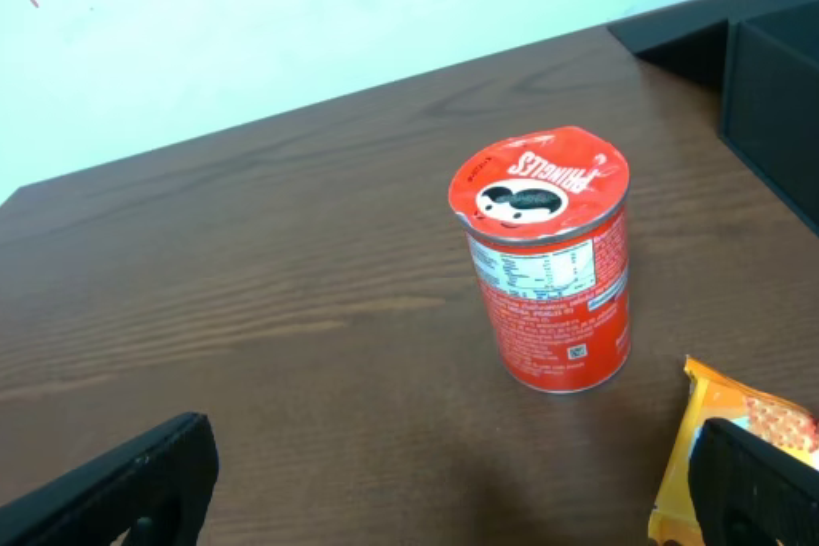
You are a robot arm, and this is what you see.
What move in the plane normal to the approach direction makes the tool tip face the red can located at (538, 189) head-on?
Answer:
3.6 centimeters right, 0.7 centimeters up
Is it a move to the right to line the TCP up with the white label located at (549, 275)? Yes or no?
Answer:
yes
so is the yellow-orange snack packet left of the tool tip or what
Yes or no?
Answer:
no
